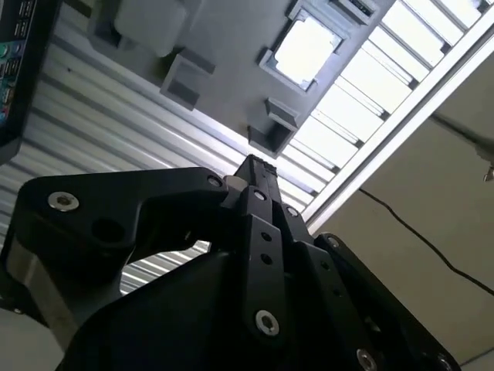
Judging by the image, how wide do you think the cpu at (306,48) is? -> 4.2 cm.
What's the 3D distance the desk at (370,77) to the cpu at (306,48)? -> 8.1 cm.
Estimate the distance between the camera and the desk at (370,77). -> 30.7 cm.
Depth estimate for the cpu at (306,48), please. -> 27.1 cm.
